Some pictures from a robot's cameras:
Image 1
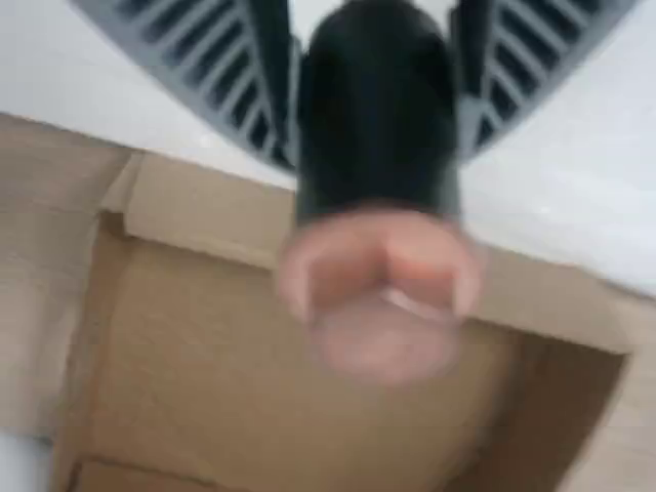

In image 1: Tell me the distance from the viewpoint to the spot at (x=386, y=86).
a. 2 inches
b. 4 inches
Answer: b
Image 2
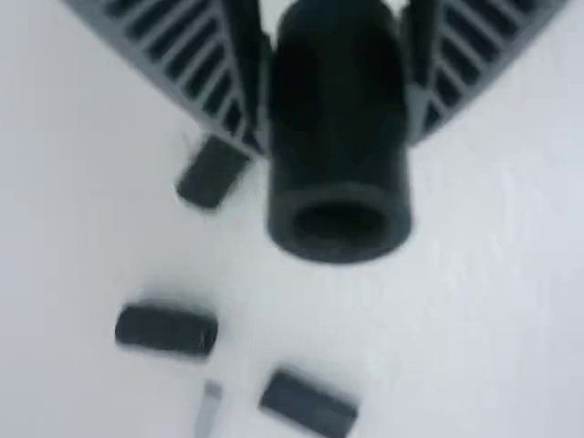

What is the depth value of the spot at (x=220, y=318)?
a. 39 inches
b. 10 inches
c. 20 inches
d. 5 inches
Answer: b
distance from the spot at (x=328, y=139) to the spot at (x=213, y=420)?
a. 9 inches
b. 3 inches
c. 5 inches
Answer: a
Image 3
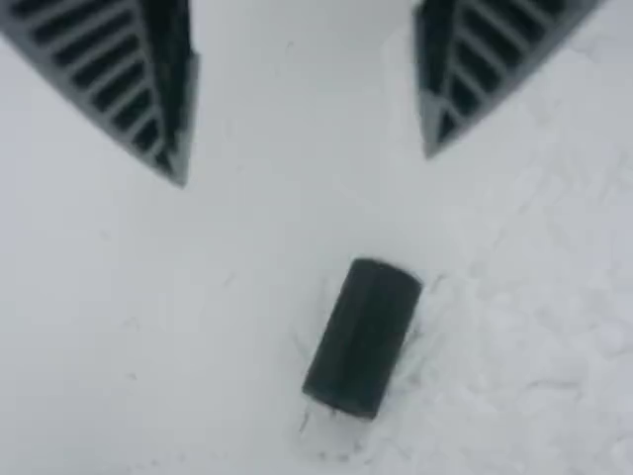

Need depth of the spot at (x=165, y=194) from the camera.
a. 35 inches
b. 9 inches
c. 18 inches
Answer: b
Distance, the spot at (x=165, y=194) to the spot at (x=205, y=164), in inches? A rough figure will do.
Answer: 1 inch
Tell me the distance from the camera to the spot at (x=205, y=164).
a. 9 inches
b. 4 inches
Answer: a
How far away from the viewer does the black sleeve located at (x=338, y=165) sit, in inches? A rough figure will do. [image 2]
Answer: 2 inches
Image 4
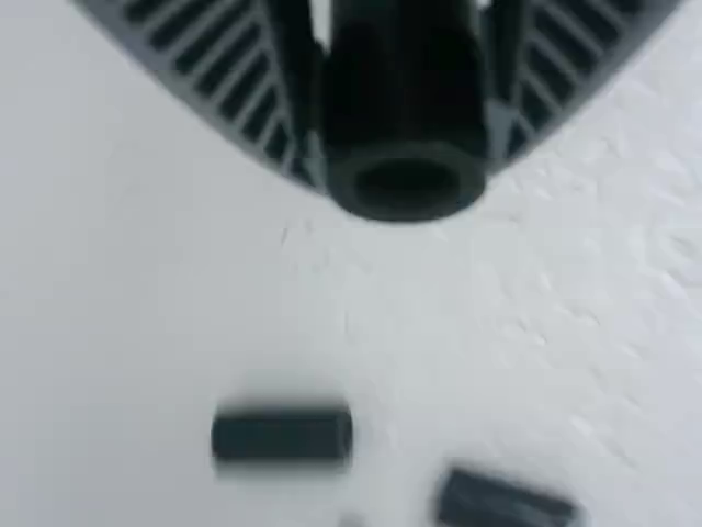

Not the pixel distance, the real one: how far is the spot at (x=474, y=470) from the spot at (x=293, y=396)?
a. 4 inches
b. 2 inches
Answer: a
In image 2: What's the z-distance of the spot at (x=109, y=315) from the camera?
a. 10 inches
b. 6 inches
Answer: a
